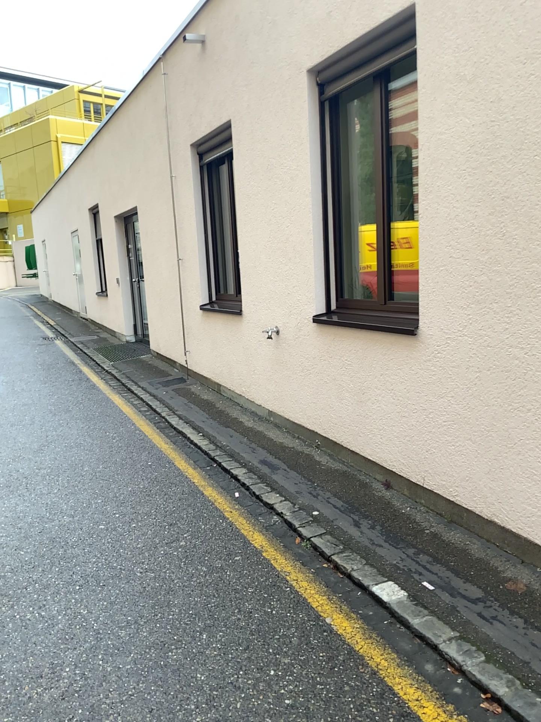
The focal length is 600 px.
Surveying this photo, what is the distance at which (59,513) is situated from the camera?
3645 millimetres

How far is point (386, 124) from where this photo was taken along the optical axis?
12.1 ft

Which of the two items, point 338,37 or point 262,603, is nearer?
point 262,603

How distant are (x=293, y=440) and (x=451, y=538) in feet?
6.03

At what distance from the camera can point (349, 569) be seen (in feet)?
9.67

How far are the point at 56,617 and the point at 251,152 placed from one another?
3730 millimetres

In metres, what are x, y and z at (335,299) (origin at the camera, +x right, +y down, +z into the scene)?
(0.48, -0.39, 4.34)

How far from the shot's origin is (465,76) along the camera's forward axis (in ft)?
9.40

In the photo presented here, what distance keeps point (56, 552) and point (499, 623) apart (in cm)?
218

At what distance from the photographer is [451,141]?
9.81 feet

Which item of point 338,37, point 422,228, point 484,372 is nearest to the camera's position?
point 484,372

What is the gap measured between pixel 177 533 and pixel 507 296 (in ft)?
7.09

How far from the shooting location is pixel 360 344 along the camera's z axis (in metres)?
3.96

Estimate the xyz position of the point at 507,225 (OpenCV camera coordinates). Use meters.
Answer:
(1.08, -0.58, 2.71)

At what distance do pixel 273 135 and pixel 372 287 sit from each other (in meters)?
1.53

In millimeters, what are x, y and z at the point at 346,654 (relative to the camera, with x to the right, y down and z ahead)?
(303, 1181, 2350)

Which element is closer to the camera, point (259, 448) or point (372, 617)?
point (372, 617)

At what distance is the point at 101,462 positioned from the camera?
452 cm

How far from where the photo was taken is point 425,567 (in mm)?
2887

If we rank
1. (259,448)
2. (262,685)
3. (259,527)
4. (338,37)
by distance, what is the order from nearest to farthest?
(262,685), (259,527), (338,37), (259,448)

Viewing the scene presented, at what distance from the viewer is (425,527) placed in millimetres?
3256

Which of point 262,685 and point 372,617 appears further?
point 372,617

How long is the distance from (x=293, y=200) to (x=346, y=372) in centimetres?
140
